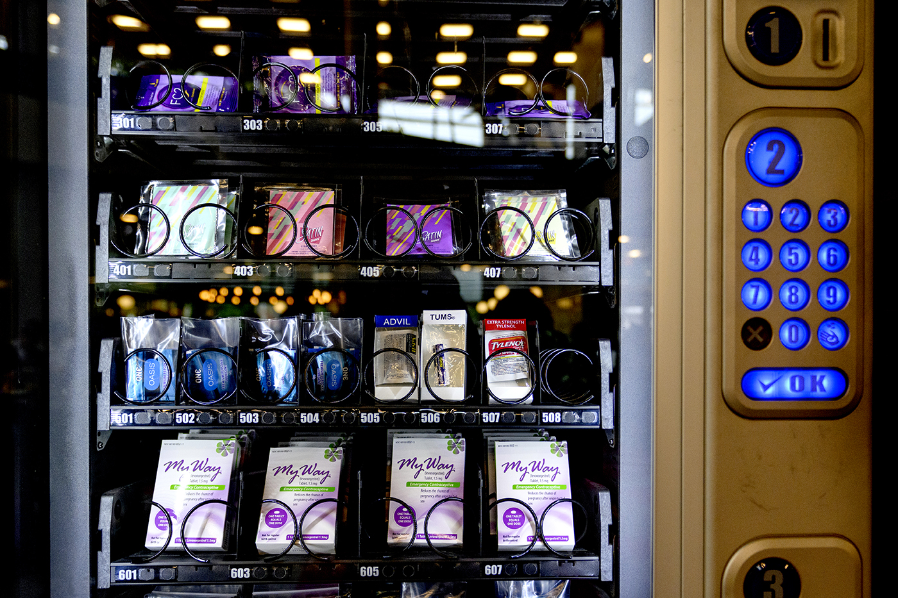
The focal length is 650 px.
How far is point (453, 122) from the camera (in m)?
0.78
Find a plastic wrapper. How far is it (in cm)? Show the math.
Pixel: (194, 90)
Edges: (136, 93), (238, 93)
Size in pixels = 238 - 136 = 102 px
Actual size ≈ 13.2 cm
Depth = focal length * actual size / size in pixels = 650 * 13.2 / 102 = 84.1 cm
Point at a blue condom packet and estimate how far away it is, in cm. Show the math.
Pixel: (209, 361)
Edges: (206, 404), (212, 320)
Size in pixels = sqrt((212 - 206)^2 + (404 - 320)^2) = 84 px
Actual size ≈ 10.9 cm
Depth = focal length * actual size / size in pixels = 650 * 10.9 / 84 = 84.3 cm
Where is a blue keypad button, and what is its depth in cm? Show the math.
Pixel: (794, 383)
Edges: (742, 383), (847, 383)
Size in pixels = 847 - 742 = 105 px
Actual size ≈ 8.9 cm
Depth = focal length * actual size / size in pixels = 650 * 8.9 / 105 = 55.1 cm
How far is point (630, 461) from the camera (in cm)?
69.1
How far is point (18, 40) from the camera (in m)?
0.69
